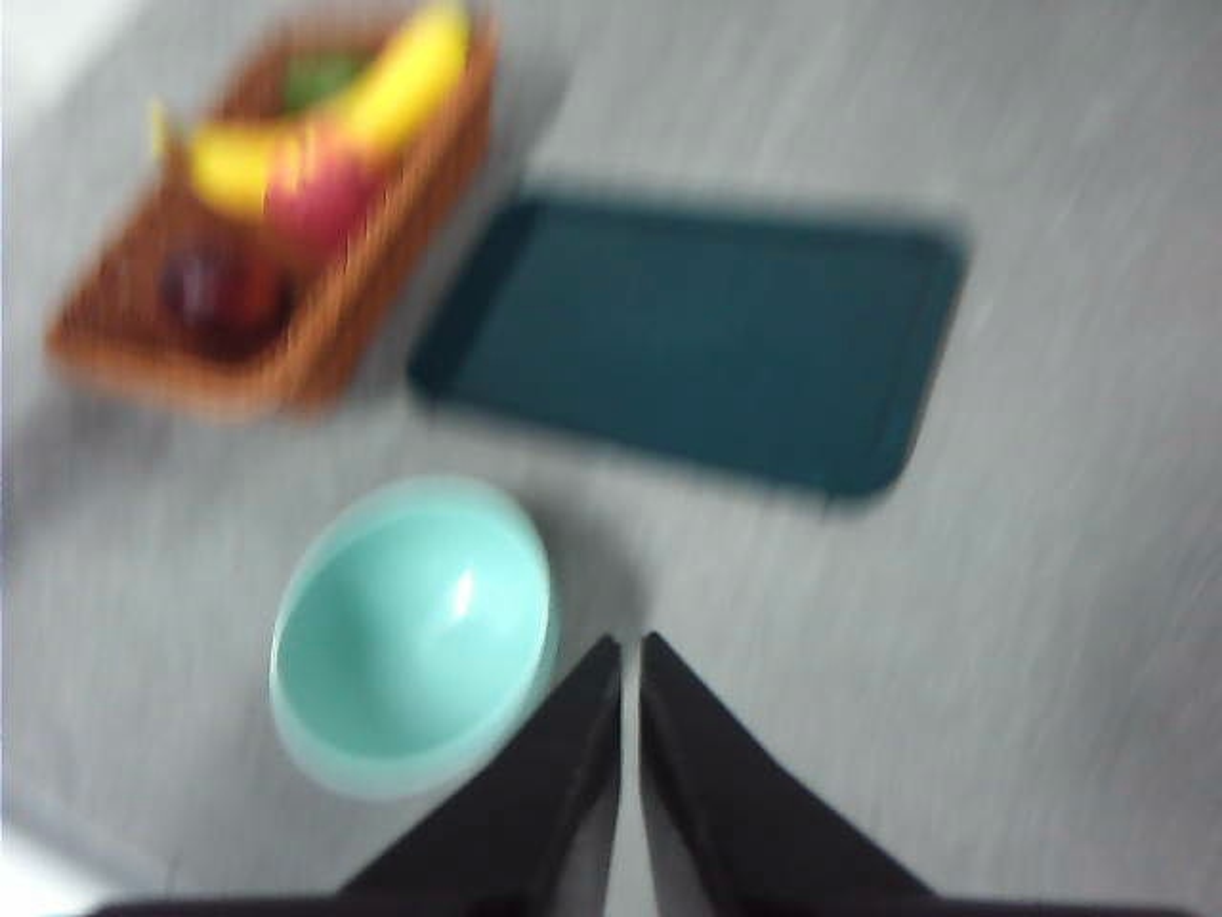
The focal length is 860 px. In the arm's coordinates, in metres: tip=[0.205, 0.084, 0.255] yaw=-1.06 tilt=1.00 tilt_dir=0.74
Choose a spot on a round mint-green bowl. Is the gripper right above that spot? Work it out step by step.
Round mint-green bowl: at (413, 644)
Where the gripper would land: (834, 888)
Gap right in the image ≈ -0.174 m
Gap up in the image ≈ 0.103 m
Image right, in the arm's axes = (cos(yaw), sin(yaw)) = (cos(-1.06), sin(-1.06)) = (0.489, -0.872)
Image up, in the arm's axes = (-sin(yaw), cos(yaw)) = (0.872, 0.489)
Move = gap right × image right + gap up × image up = -0.174 × (0.489, -0.872) + 0.103 × (0.872, 0.489) = (0.005, 0.202) m
Goal = tip + move = (0.205, 0.084) + (0.005, 0.202) = (0.210, 0.286) m
Length of the move = √(0.005² + 0.202²) = 0.202 m
Lined up (within 0.02 m)? 0.202 ≥ 0.02, so no
